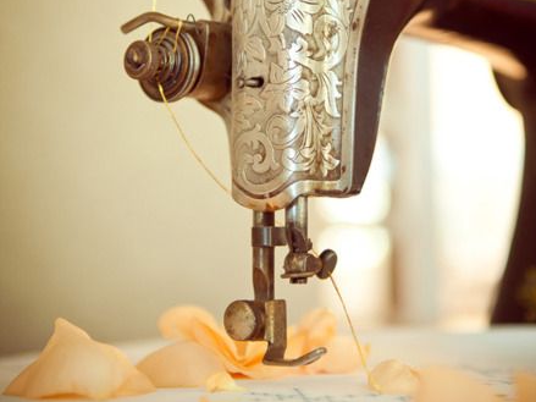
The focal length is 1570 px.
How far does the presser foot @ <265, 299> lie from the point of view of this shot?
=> 16.3in
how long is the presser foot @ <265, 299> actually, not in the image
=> 1.7in
